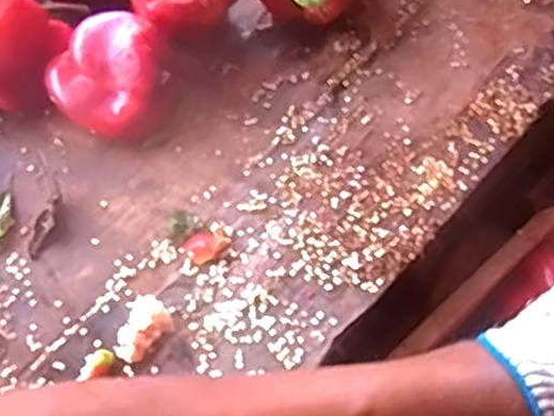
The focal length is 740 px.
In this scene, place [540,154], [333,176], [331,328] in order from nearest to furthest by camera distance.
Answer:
[331,328] → [333,176] → [540,154]

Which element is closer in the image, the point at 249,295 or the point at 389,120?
the point at 249,295

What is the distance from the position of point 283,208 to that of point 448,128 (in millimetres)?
147

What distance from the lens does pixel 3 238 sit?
1.766 ft

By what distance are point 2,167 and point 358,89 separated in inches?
11.18

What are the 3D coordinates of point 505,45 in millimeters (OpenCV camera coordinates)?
(189, -134, 615)

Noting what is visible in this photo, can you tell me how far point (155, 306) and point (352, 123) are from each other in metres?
0.209

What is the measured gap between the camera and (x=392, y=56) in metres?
0.611

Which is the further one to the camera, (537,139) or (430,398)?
(537,139)

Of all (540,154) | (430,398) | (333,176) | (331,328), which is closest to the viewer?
(430,398)

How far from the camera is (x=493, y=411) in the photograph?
32.7 centimetres

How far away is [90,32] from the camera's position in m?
0.557

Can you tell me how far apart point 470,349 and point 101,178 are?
31.9cm

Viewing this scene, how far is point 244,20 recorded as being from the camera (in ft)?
2.068

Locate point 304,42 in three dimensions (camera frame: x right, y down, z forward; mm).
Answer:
(23, -138, 619)

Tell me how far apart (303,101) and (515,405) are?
32.7cm

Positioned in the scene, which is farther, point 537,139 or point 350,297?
point 537,139

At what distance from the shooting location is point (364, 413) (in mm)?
318

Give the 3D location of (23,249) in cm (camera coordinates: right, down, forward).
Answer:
(-18.3, 3.0, 53.4)

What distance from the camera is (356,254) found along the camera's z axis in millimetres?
524

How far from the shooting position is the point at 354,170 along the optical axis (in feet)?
1.833

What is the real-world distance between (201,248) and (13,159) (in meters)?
0.168

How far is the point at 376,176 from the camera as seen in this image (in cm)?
55.6
